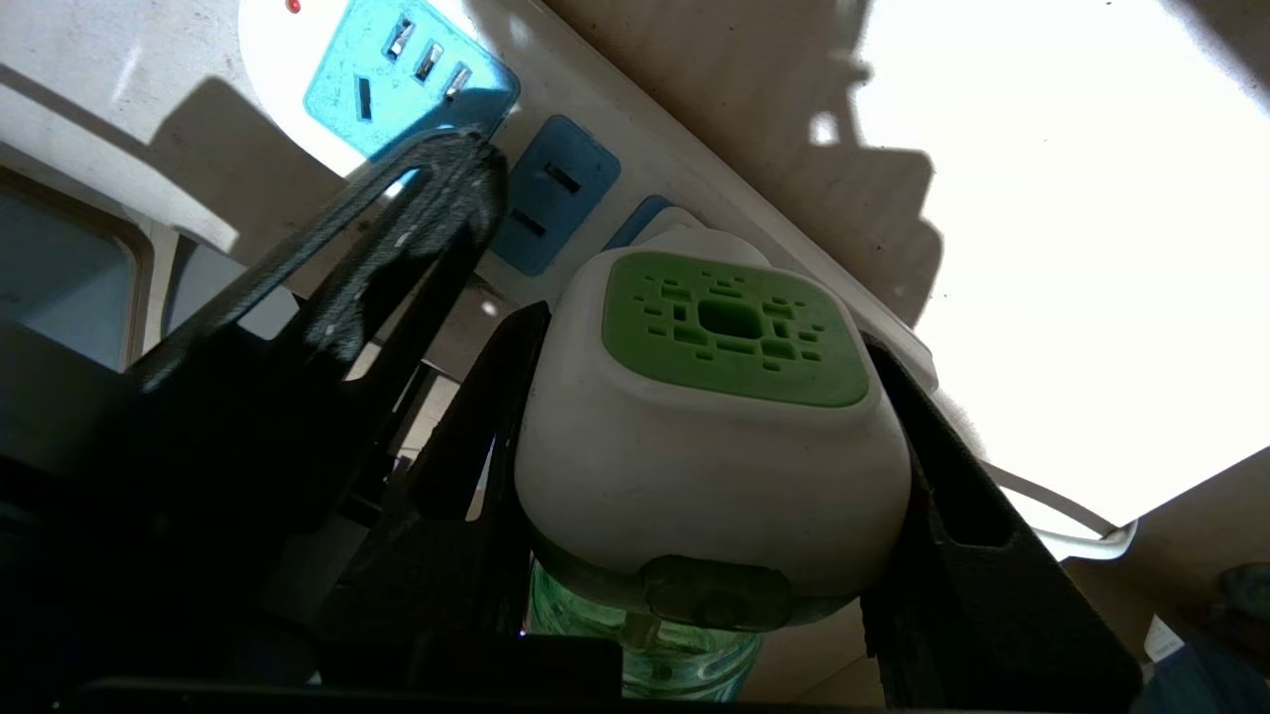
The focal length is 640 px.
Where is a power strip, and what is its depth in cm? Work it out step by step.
Location: (596, 169)
Edge pixels: (510, 299), (655, 103)
Apparent span = √((655 − 510)² + (299 − 103)²) = 244 px
Physical span ≈ 5.4 cm
Depth = focal length × physical span / apparent span = 640 × 5.4 / 244 = 14.2 cm
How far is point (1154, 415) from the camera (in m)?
0.197
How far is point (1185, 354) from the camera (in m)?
0.184
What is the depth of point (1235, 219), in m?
0.161
